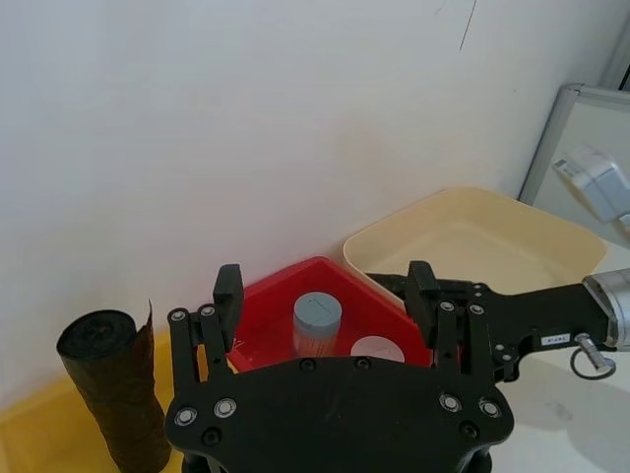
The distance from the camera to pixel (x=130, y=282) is 34 centimetres.
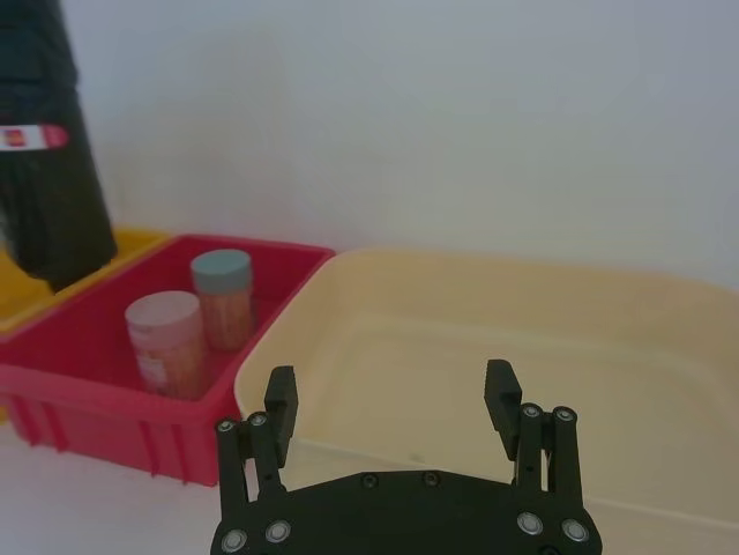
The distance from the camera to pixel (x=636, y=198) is 39 centimetres.
